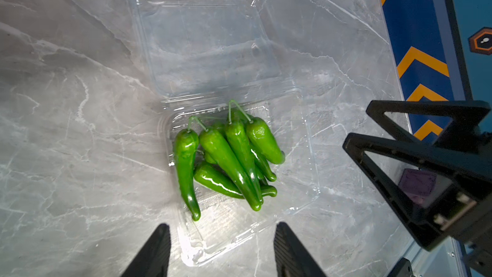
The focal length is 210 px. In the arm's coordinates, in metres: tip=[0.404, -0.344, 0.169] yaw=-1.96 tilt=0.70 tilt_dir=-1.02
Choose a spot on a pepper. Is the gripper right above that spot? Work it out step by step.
Pepper: at (187, 140)
Where the gripper would land: (163, 175)
Offset right in the image ≈ 0.014 m
Offset up in the image ≈ 0.037 m
Image right, in the arm's axes = (cos(yaw), sin(yaw)) = (cos(-1.96), sin(-1.96)) = (-0.379, -0.925)
Image up, in the arm's axes = (-sin(yaw), cos(yaw)) = (0.925, -0.379)
Move = offset right * image right + offset up * image up = 0.014 * (-0.379, -0.925) + 0.037 * (0.925, -0.379) = (0.029, -0.027) m
Goal = tip + move = (0.404, -0.344) + (0.029, -0.027) = (0.433, -0.371) m
Length of the move = sqrt(0.029^2 + (-0.027)^2) = 0.040 m
Lined up (within 0.02 m)? 0.040 >= 0.02, so no
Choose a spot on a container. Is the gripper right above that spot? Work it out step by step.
Container: at (213, 51)
Where the gripper would land: (163, 175)
Offset right in the image ≈ 0.057 m
Offset up in the image ≈ 0.137 m
Image right, in the arm's axes = (cos(yaw), sin(yaw)) = (cos(-1.96), sin(-1.96)) = (-0.379, -0.925)
Image up, in the arm's axes = (-sin(yaw), cos(yaw)) = (0.925, -0.379)
Move = offset right * image right + offset up * image up = 0.057 * (-0.379, -0.925) + 0.137 * (0.925, -0.379) = (0.105, -0.105) m
Goal = tip + move = (0.404, -0.344) + (0.105, -0.105) = (0.509, -0.449) m
Length of the move = sqrt(0.105^2 + (-0.105)^2) = 0.148 m
Lined up (within 0.02 m)? 0.148 >= 0.02, so no
